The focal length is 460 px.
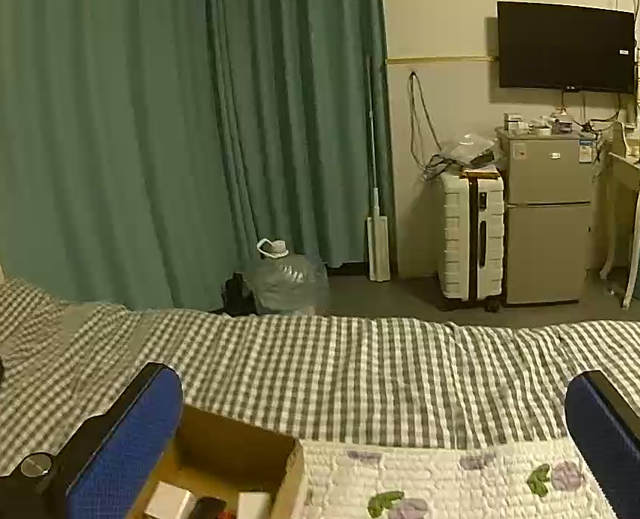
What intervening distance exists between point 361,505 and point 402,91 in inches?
79.38

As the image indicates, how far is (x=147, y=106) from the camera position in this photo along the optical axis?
170.1cm

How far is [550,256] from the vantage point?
6.221 ft

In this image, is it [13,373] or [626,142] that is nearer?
[13,373]

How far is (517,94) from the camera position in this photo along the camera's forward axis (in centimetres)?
197.6

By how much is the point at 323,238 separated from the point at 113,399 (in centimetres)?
195.3

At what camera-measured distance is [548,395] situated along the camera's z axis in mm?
576

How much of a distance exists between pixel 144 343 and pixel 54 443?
0.260 m

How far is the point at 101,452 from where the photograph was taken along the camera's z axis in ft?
0.257

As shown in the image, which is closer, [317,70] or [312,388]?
[312,388]

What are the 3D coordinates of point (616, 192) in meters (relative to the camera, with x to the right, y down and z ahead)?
(1.442, -0.321, 1.906)

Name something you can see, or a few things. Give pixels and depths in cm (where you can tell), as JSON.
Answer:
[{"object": "grey checked bedspread", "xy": [362, 369], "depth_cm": 66.8}, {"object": "water jug", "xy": [287, 283]}]

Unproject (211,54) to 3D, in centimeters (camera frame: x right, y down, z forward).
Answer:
(-59.5, -106.4, 222.1)

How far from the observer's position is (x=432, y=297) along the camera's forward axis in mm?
2243

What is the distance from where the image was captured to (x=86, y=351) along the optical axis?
0.779m

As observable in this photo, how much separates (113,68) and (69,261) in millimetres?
704

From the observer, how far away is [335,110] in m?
2.264

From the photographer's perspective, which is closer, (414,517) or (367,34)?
(414,517)
